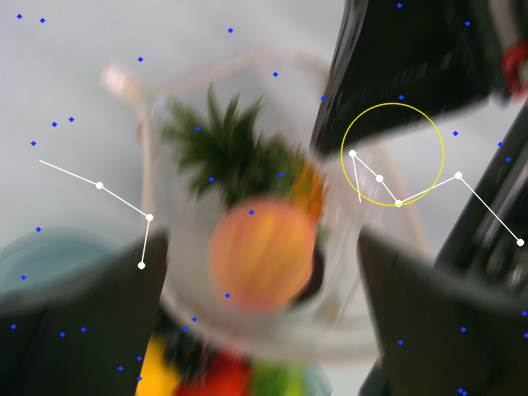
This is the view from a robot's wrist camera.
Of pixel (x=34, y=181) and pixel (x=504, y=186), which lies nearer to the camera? pixel (x=34, y=181)
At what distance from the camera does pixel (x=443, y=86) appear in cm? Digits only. 12.8
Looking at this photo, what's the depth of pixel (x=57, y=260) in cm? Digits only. 32.6
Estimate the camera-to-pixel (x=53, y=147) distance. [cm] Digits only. 36.9
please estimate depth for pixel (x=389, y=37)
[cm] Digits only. 12.4
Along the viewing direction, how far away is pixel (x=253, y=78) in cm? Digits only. 39.7
